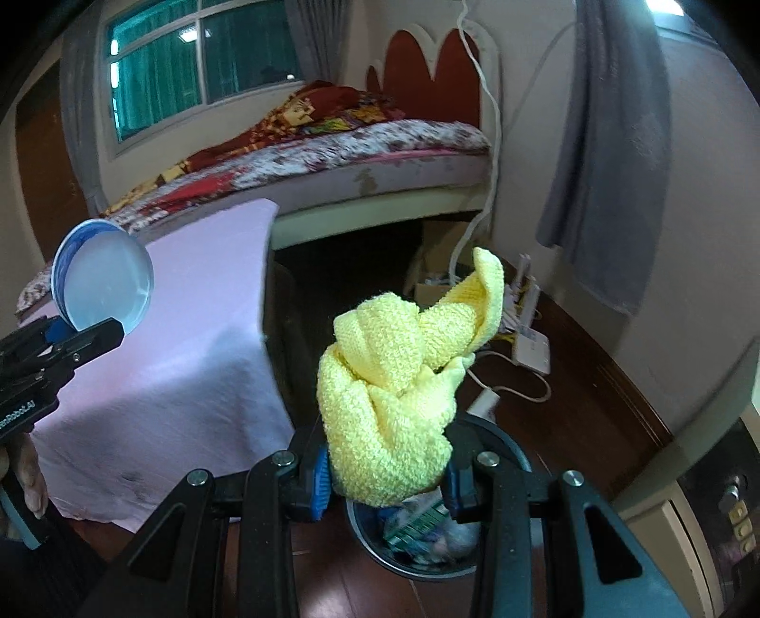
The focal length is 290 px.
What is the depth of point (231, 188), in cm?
62.0
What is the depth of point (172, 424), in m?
0.263
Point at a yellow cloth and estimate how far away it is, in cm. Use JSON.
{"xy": [386, 406], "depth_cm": 8.8}
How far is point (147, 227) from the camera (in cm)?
58.1
